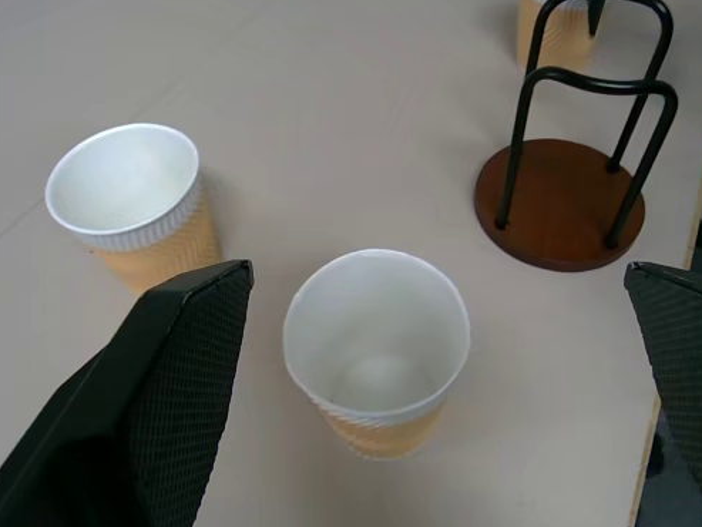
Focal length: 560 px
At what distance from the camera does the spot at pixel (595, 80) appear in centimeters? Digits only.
23.2
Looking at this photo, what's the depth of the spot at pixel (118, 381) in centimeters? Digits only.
6.4
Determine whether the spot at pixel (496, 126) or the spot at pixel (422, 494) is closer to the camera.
spot at pixel (422, 494)
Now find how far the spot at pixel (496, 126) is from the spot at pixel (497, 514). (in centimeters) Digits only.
25.9
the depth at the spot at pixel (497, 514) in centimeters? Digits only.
26.2
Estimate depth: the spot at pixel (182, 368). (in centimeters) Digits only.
7.3
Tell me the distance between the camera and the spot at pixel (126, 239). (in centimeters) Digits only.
26.9
